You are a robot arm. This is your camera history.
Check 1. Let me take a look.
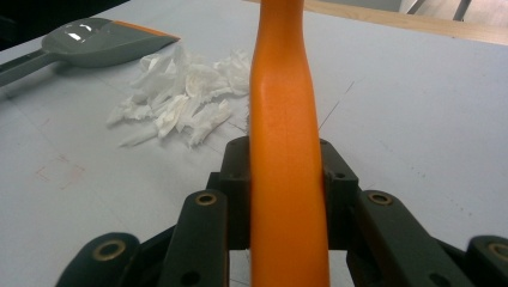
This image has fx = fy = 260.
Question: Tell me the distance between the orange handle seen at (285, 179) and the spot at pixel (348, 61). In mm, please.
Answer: 277 millimeters.

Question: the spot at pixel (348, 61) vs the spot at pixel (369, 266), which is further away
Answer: The spot at pixel (348, 61).

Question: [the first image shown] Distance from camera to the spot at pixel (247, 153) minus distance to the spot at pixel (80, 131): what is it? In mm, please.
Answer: -182 millimeters.

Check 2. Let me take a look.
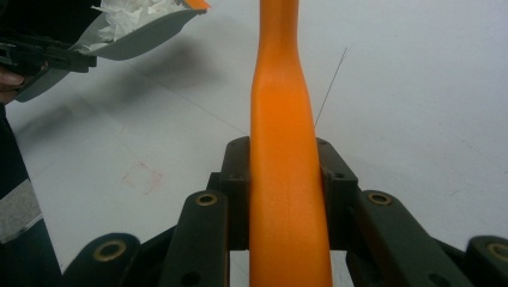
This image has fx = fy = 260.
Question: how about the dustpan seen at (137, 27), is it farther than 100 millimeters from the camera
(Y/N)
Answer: Y.

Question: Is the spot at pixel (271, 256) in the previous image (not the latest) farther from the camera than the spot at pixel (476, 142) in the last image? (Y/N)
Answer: N.

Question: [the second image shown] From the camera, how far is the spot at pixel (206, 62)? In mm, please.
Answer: 370 millimeters.

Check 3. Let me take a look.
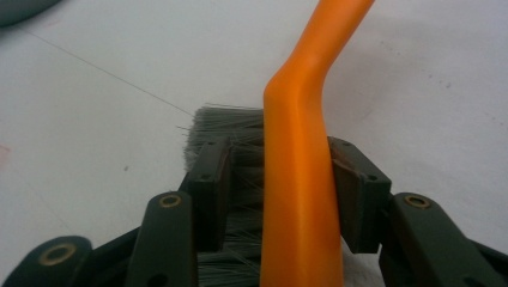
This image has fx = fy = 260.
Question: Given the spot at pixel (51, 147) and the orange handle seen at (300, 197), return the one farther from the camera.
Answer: The spot at pixel (51, 147).

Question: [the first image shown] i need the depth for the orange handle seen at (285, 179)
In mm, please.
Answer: 77 millimeters.

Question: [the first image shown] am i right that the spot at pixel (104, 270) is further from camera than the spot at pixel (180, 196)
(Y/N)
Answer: N.

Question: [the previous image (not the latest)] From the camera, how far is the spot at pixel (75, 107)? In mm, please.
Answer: 389 millimeters.

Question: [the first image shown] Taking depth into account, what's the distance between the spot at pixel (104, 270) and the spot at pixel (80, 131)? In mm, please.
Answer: 274 millimeters.

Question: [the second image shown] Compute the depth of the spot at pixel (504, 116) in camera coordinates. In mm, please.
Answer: 206 millimeters.

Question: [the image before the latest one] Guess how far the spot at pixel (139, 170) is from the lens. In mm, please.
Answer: 273 millimeters.

